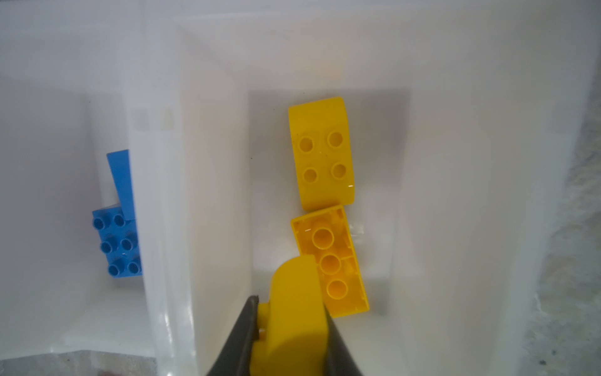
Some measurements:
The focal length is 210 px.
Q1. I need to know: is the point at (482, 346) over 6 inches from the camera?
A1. no

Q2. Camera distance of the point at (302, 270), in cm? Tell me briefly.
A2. Measured from the camera, the point at (302, 270) is 8.4 centimeters away.

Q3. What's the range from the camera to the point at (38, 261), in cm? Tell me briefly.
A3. The range from the camera to the point at (38, 261) is 12.7 centimeters.

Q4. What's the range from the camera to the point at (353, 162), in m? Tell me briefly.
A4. The z-distance from the camera to the point at (353, 162) is 0.136 meters.

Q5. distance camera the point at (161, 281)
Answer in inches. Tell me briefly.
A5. Measured from the camera, the point at (161, 281) is 3.1 inches away.

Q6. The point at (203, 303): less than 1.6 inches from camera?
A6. no

